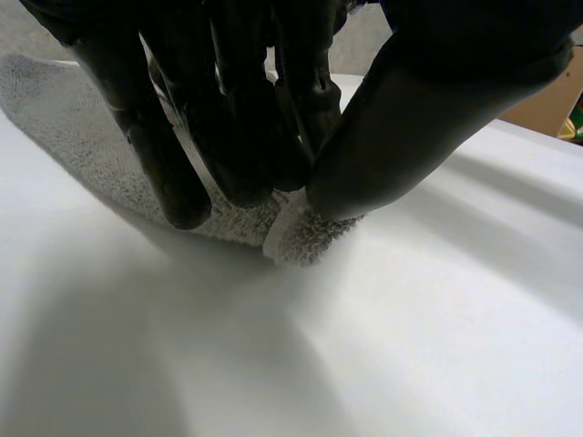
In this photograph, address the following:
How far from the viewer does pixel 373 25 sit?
0.894 meters
